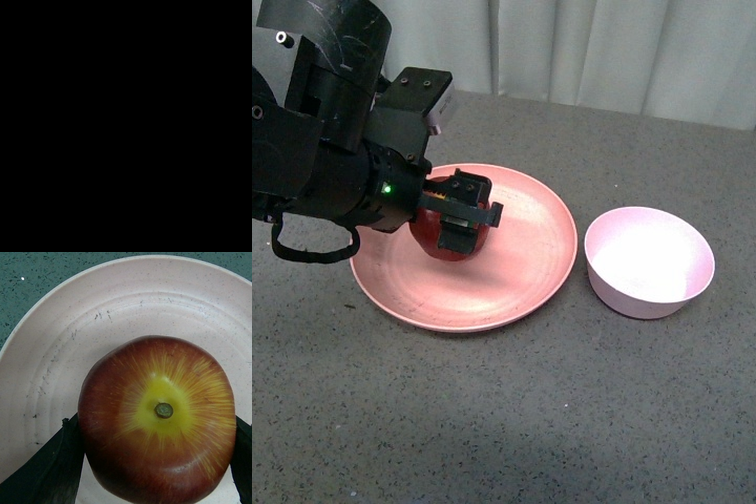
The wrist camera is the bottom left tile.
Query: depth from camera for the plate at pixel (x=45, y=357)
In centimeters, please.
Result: Roughly 14.6 cm.
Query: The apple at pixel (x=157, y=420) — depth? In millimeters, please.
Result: Roughly 77 mm.
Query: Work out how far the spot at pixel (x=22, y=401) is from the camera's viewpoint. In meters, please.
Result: Roughly 0.137 m.
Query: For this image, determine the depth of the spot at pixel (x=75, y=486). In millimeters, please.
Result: Roughly 83 mm.
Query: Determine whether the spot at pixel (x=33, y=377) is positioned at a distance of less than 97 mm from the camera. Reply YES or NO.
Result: NO.
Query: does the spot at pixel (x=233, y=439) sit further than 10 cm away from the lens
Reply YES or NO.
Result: NO.
